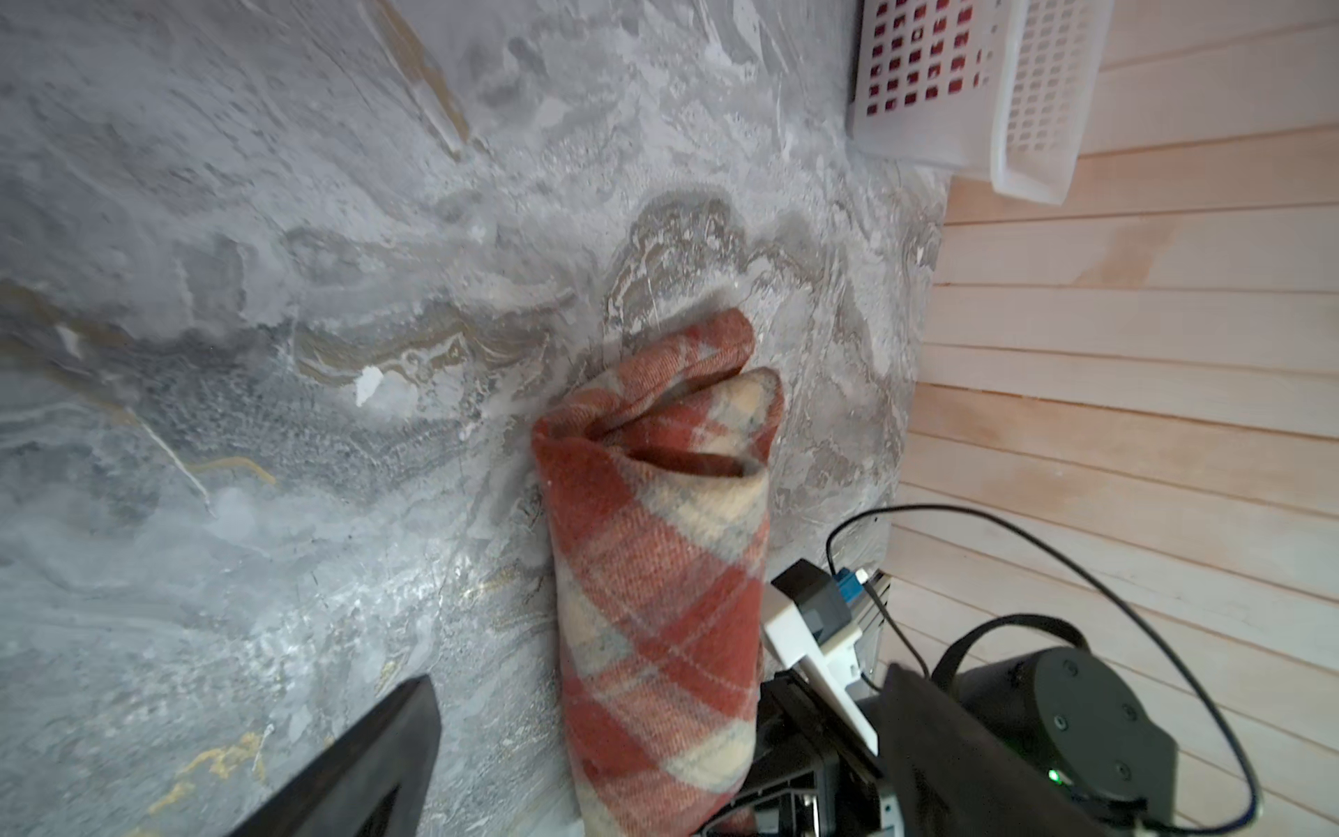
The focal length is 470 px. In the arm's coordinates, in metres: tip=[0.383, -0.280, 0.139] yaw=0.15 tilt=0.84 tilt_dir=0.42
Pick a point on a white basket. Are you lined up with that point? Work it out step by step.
White basket: at (973, 74)
Spot straight below the gripper: (419, 512)
Gap right in the image ≈ 0.277 m
Gap up in the image ≈ 0.180 m
Image right, in the arm's axes = (cos(yaw), sin(yaw)) = (cos(0.15), sin(0.15)) = (0.989, 0.149)
Image up, in the arm's axes = (-sin(yaw), cos(yaw)) = (-0.149, 0.989)
Move = gap right * image right + gap up * image up = 0.277 * (0.989, 0.149) + 0.180 * (-0.149, 0.989) = (0.247, 0.219) m
Goal = tip + move = (0.383, -0.280) + (0.247, 0.219) = (0.630, -0.061) m
Length of the move = sqrt(0.247^2 + 0.219^2) = 0.330 m
Lined up (within 0.02 m)? 0.330 >= 0.02, so no
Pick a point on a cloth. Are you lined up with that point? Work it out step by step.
Cloth: at (653, 448)
Spot straight below the gripper: (419, 512)
Gap right in the image ≈ 0.097 m
Gap up in the image ≈ 0.007 m
Image right, in the arm's axes = (cos(yaw), sin(yaw)) = (cos(0.15), sin(0.15)) = (0.989, 0.149)
Image up, in the arm's axes = (-sin(yaw), cos(yaw)) = (-0.149, 0.989)
Move = gap right * image right + gap up * image up = 0.097 * (0.989, 0.149) + 0.007 * (-0.149, 0.989) = (0.095, 0.021) m
Goal = tip + move = (0.383, -0.280) + (0.095, 0.021) = (0.478, -0.259) m
Length of the move = sqrt(0.095^2 + 0.021^2) = 0.097 m
Lined up (within 0.02 m)? 0.097 >= 0.02, so no
